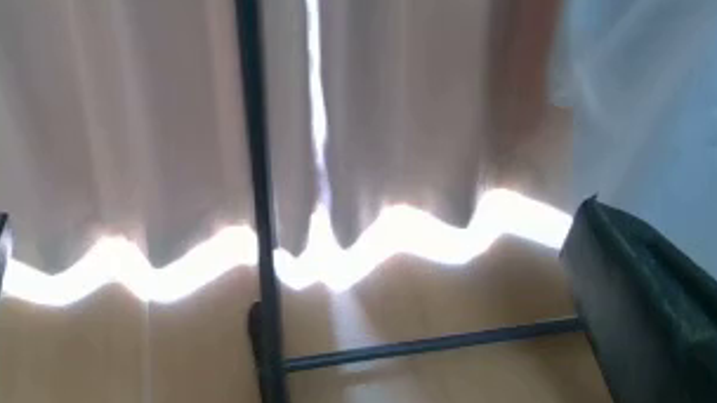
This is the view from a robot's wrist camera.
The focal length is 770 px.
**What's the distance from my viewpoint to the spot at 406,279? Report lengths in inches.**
46.0

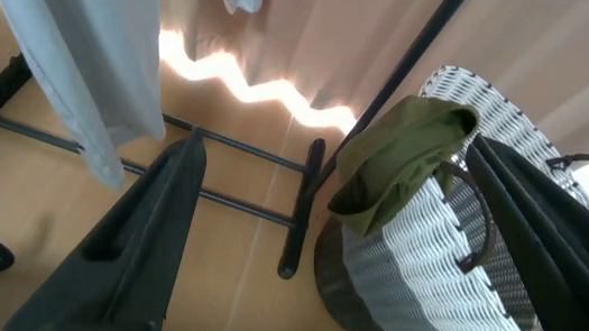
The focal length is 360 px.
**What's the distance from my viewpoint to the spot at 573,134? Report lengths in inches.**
35.6

